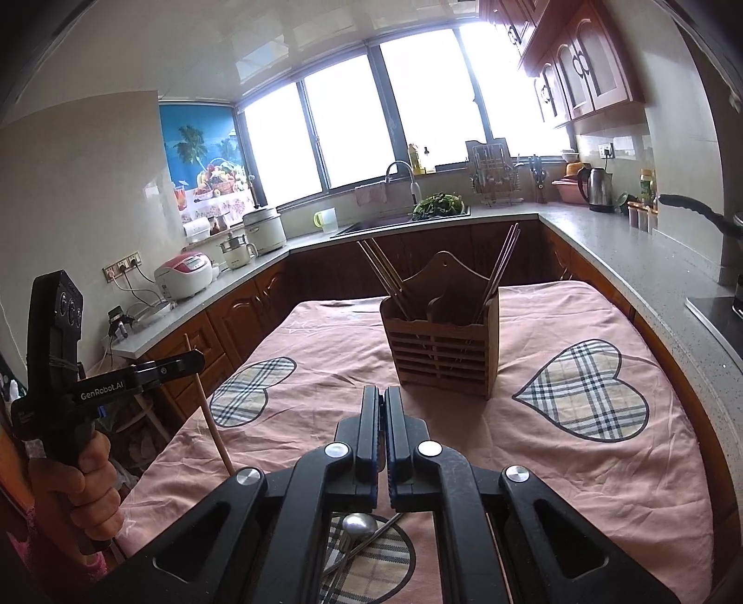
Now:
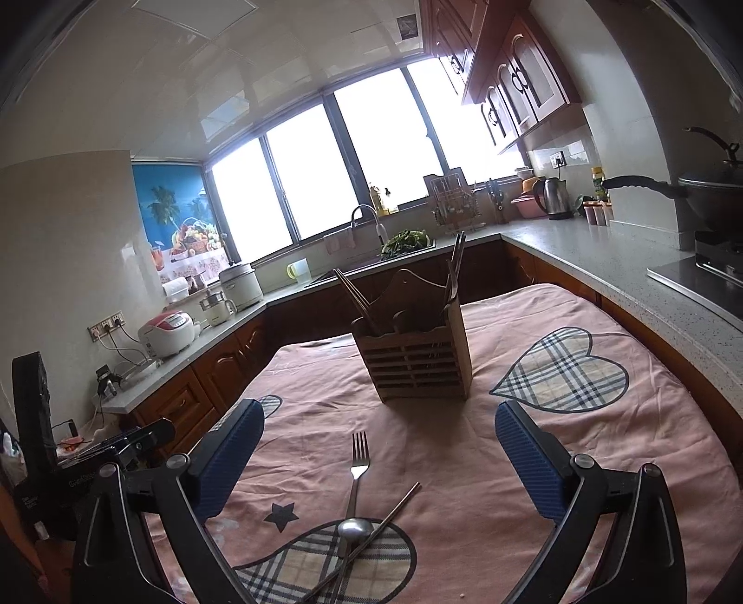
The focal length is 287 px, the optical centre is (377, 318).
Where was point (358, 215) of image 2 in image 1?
[393, 170]
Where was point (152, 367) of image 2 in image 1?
[166, 310]
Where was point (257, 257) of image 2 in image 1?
[284, 201]
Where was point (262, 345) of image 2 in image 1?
[280, 292]
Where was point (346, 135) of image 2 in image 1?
[388, 89]
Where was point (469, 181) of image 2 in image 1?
[512, 154]
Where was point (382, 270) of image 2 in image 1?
[413, 230]
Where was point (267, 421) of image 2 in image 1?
[279, 387]
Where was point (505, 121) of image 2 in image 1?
[558, 101]
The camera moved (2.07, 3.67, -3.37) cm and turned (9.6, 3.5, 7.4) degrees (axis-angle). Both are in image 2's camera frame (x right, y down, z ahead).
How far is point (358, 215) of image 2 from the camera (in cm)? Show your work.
In image 1: (393, 170)
Lens distortion: too large to triangulate
Estimated depth ≈ 206.1 cm
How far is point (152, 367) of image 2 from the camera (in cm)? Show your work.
In image 1: (166, 310)
Lens distortion: too large to triangulate
Estimated depth ≈ 102.8 cm
